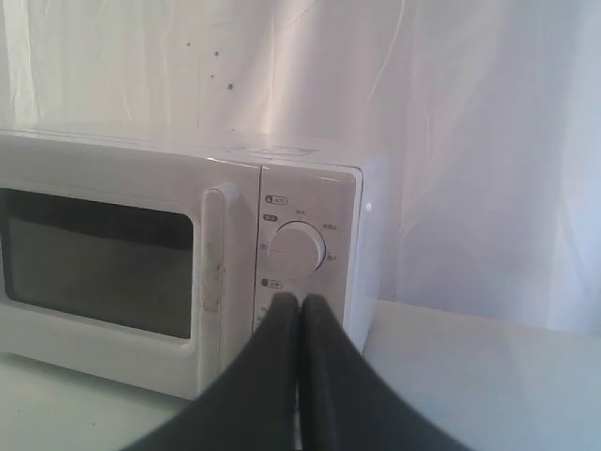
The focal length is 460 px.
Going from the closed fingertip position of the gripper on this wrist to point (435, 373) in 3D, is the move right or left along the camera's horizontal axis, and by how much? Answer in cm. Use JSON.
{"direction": "right", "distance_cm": 16.6}

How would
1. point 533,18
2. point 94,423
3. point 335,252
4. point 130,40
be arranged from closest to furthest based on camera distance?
point 335,252, point 94,423, point 533,18, point 130,40

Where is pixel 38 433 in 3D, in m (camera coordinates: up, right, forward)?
(-0.209, -0.239, 0.428)

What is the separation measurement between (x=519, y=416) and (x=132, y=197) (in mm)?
454

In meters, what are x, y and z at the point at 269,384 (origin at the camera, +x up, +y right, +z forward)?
(-0.029, -0.005, 0.075)

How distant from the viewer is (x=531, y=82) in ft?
2.367

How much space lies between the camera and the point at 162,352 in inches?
18.15

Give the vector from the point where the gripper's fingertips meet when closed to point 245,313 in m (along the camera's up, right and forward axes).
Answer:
(-0.064, -0.047, 0.292)

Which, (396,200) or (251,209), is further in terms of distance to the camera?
(396,200)

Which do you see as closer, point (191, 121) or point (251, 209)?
point (251, 209)

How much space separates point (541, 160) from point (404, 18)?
1.034 ft

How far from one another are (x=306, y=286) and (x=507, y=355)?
0.377m

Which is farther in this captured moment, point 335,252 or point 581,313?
point 581,313

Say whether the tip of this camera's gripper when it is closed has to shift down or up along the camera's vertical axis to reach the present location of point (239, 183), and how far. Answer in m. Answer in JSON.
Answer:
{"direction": "up", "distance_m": 0.051}

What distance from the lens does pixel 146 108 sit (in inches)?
36.14

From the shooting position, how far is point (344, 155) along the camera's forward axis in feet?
1.603

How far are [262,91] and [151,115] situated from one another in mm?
237

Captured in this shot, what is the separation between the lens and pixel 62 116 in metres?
0.974

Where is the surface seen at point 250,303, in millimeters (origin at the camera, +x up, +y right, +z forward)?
(-86, -43, 411)

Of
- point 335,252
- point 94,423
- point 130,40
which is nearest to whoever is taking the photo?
point 335,252

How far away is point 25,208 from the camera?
1.616ft

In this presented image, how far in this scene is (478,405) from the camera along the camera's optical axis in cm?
50.8

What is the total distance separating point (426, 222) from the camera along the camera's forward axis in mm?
811

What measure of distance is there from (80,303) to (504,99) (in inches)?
26.27

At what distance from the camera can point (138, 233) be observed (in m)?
0.452

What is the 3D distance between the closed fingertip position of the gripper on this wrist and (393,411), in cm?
5.3

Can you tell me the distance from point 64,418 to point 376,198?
37.9 cm
